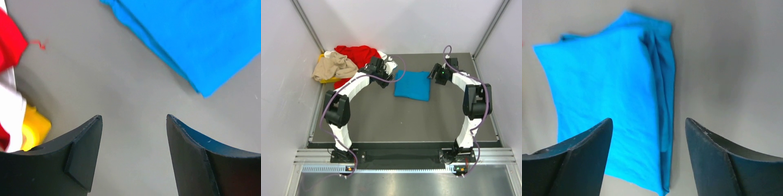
Relative to the hand, does the white shirt at (10,106) fall on the left or right?
The white shirt at (10,106) lies to the gripper's left.

Quick one: depth of the white shirt at (10,106)?
The white shirt at (10,106) sits 223 mm from the camera.

